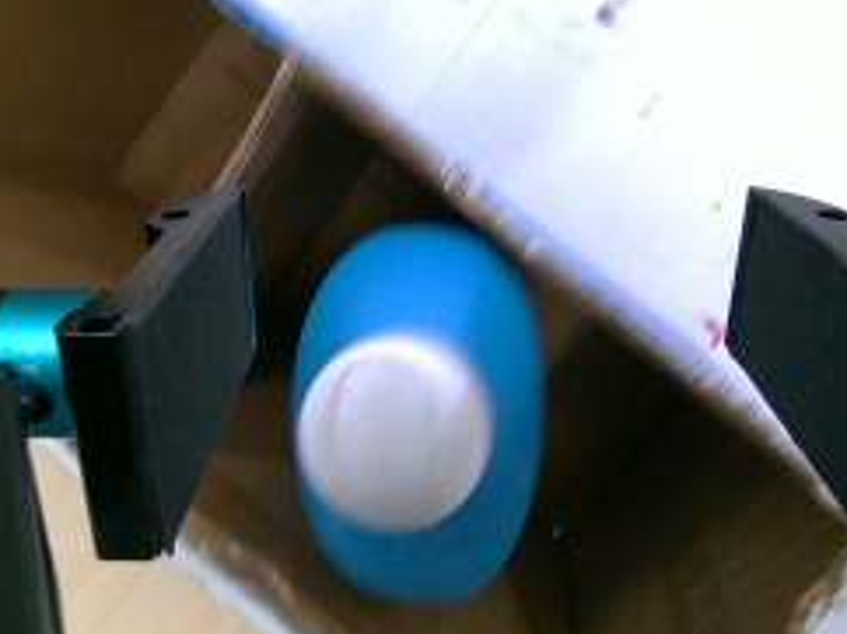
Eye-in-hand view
Regarding the picture, is the box at (36, 92) down or up from the white cap at (393, 415)?
Options: up | down
up
Versus the blue bottle, is the box at (36, 92) further right or further left in the image?
Options: left | right
left
Which way, closer to the camera or farther from it, must the white cap at (393, 415) be carried to arrive at the box at (36, 92)?
Options: closer | farther
farther
Relative to the box at (36, 92), which way is the white cap at (393, 415) in the photo: right or left?
Options: right | left
right
Is the white cap at (393, 415) more than 0.6 inches wide?
Options: Yes | No
Yes
Okay, so there's the blue bottle. Is the box at (36, 92) closer to the camera than that, or farther?
Options: farther | closer
farther
Moving the box at (36, 92) toward the blue bottle: up or down, as seen in the picture?
Options: up | down
down
